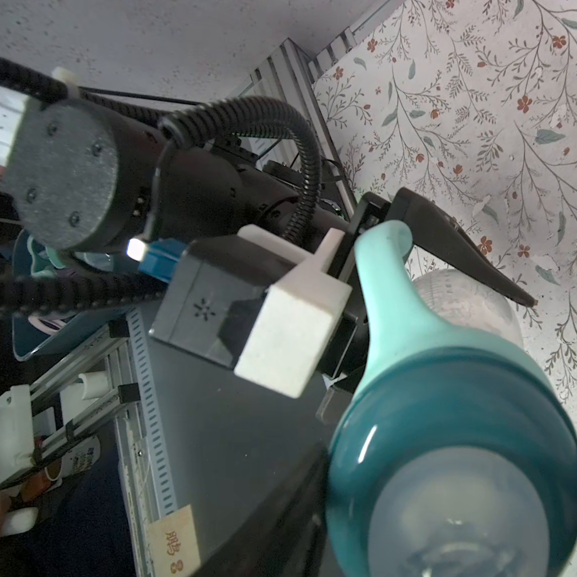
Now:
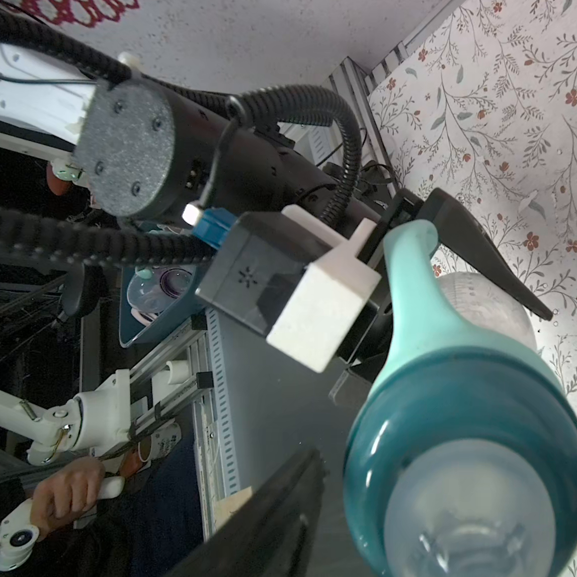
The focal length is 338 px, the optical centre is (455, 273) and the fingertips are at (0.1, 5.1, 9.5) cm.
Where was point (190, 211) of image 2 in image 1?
[135, 245]
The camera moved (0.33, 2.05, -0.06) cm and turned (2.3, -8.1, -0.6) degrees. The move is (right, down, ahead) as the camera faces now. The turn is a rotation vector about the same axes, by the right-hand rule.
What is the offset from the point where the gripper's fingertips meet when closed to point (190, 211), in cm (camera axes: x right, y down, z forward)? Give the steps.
Same point in image 1: (135, 245)
Lens distortion: small
With the camera's turn undone = (135, 245) rotated by (-2.3, 8.1, 0.6) degrees = (216, 258)
Shift in y = 258 - 211 = 47 px
Pixels from centre = 258 - 273 = -15 px
Depth = (focal length * move down - pixels from centre * move ahead) / shift = (338 * 2.05 - (-15) * (-0.06)) / 47 = (692.9 - 0.9) / 47 = 692 / 47 = 14.7 cm
Right of the camera ~ -11.5 cm
Down from the camera ~ -2.5 cm
Offset = (right, down, depth) - fingertips = (-11.5, -2.5, 14.7) - (0.1, 5.1, 9.5) = (-11.6, -7.6, 5.2) cm
Between the fingers? no
